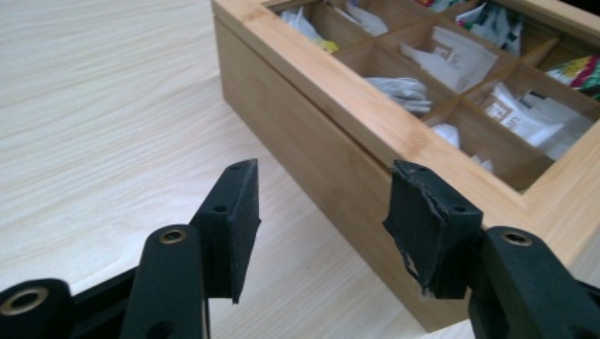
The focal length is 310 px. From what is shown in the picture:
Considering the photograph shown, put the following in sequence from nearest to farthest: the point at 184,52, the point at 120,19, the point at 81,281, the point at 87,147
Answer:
the point at 81,281
the point at 87,147
the point at 184,52
the point at 120,19

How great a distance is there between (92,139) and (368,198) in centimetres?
20.8

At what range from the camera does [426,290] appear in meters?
0.081

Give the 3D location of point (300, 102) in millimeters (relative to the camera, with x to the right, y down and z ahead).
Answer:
(0, -37, 169)

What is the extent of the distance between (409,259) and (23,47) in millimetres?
380

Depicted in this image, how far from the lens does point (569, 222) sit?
0.112 meters

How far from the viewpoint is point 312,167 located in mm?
192

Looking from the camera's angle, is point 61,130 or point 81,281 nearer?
point 81,281

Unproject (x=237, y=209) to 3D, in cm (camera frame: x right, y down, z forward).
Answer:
(-1.6, 1.0, 7.6)

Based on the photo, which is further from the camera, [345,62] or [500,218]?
[345,62]

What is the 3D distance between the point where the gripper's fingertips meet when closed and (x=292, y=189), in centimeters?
10.6

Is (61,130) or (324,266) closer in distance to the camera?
(324,266)

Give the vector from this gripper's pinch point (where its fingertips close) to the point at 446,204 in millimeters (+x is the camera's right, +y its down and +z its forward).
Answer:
(26, 1, -38)

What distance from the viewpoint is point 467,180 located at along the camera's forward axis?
12.1 cm

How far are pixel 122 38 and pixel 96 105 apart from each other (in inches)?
3.89

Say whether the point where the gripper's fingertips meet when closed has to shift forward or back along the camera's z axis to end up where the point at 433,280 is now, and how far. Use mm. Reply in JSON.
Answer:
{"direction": "back", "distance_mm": 36}

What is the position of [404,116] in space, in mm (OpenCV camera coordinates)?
(47, -24, 140)

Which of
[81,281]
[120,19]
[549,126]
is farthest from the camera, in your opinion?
[120,19]

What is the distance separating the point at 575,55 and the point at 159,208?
0.323 m

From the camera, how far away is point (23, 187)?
0.660 feet

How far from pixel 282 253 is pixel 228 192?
4.62 inches

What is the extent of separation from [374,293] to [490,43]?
7.43 inches

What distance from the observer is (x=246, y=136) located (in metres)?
0.244

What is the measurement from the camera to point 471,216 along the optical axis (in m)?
0.071

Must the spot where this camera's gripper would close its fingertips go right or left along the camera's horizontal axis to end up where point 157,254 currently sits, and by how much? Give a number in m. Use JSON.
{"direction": "left", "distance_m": 0.039}

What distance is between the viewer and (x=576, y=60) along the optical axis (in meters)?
0.221

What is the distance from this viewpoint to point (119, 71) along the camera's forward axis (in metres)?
0.279
